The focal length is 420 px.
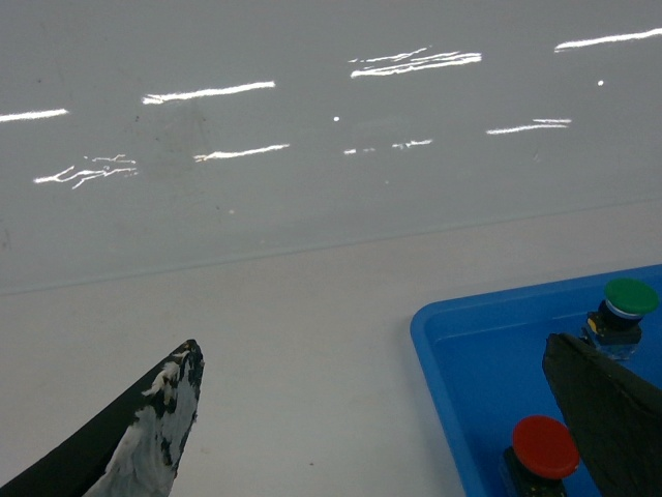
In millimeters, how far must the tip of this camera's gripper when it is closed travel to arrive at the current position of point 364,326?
341

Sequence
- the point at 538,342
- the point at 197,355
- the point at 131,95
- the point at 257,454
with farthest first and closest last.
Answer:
the point at 131,95 → the point at 538,342 → the point at 257,454 → the point at 197,355

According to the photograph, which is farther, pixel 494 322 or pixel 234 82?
pixel 234 82

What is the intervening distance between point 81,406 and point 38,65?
363 millimetres

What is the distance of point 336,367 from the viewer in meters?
0.402

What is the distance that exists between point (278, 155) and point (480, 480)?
0.399 m

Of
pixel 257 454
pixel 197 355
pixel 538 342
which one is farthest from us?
pixel 538 342

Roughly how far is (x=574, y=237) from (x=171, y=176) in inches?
19.88

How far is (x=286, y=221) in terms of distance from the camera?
0.543 m

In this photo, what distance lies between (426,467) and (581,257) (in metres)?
0.323

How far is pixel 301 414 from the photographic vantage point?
36.8cm

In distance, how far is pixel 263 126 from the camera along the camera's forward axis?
49.9cm

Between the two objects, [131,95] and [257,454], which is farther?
[131,95]

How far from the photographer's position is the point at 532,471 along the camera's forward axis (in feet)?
0.820

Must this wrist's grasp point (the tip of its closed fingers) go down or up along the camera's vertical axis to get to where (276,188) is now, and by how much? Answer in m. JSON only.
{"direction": "up", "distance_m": 0.114}

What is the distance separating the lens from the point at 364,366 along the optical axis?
400mm

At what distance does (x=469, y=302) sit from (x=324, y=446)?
18.9cm

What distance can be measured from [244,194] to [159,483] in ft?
1.542

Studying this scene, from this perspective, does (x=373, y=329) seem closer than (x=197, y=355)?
No

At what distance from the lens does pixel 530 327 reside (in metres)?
0.415

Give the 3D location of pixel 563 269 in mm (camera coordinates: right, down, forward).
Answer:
(254, 9, 478)

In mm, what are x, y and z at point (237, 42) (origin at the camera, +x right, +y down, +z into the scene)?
(-114, -242, 460)

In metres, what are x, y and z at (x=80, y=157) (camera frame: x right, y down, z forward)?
(-0.306, -0.123, 0.490)

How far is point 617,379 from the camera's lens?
3.19 inches

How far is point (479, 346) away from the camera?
0.403 m

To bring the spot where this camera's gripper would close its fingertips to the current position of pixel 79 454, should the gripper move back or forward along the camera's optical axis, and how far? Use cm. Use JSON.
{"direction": "back", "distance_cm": 3.4}

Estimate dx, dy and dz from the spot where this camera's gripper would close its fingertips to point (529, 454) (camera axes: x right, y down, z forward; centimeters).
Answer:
(10.5, 9.3, 15.3)
